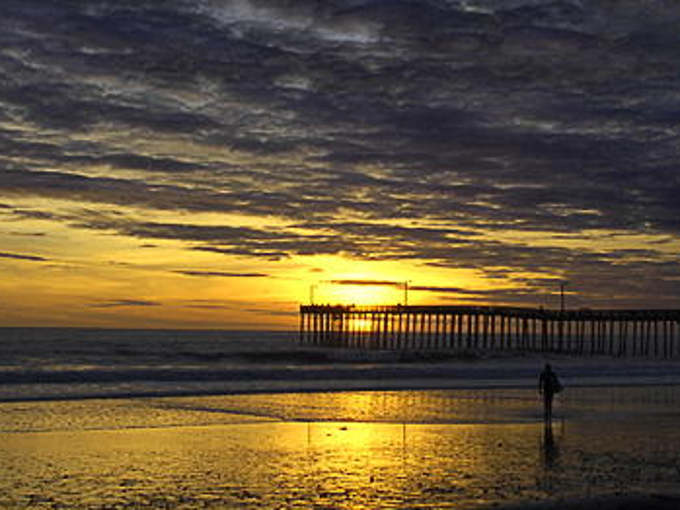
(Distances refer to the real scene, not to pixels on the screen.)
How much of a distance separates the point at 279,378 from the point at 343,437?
21065 millimetres

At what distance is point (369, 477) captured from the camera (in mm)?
13351

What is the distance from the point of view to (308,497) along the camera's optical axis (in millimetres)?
11877

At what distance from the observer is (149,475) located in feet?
45.4

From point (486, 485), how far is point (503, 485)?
0.24 m

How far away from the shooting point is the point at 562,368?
156 ft

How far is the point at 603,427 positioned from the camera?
19932mm

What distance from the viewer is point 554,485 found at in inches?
487

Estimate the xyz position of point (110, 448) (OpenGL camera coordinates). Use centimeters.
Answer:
(-405, -346, -1710)

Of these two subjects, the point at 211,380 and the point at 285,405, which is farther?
the point at 211,380

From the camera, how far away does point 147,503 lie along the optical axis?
38.2ft

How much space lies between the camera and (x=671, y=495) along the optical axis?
452 inches

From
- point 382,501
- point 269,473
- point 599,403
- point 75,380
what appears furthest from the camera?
point 75,380

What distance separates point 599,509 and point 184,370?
31.0 meters

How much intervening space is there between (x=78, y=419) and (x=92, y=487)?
10.1m

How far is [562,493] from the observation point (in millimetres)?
11761

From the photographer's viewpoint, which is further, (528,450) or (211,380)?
(211,380)

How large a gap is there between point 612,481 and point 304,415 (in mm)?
12009

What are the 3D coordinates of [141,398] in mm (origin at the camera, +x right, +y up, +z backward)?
(-6062, -4430, -29480)

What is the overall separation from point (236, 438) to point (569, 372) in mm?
28350

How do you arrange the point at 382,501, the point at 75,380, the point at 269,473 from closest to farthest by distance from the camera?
the point at 382,501
the point at 269,473
the point at 75,380

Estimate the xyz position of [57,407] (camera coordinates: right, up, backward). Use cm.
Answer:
(-738, -404, -2547)
